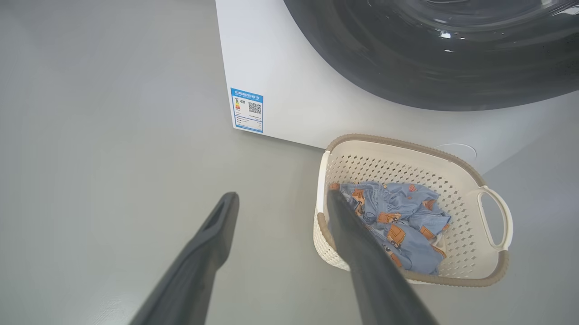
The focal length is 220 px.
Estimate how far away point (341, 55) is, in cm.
29.5
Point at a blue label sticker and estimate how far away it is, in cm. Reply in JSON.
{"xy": [248, 100], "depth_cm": 43.2}
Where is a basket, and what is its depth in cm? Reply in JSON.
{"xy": [363, 158], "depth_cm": 42.6}
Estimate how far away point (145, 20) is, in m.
0.78
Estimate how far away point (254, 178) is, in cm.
47.4
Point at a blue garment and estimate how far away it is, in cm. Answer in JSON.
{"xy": [403, 217], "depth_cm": 39.2}
